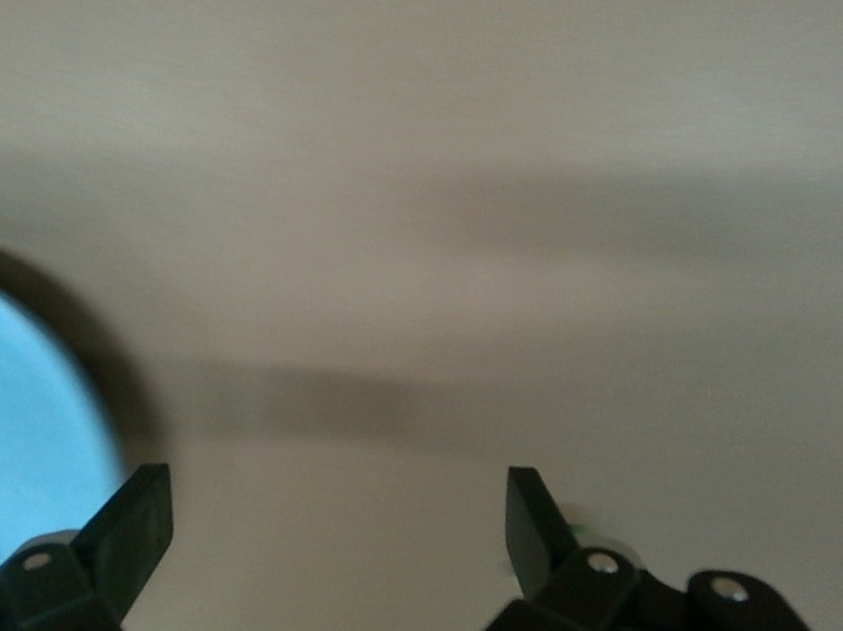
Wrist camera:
<question>Distance between end-effector fingertips and the sky blue plate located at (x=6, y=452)? In metres, please. Leave out the unit.</question>
<answer>0.164</answer>
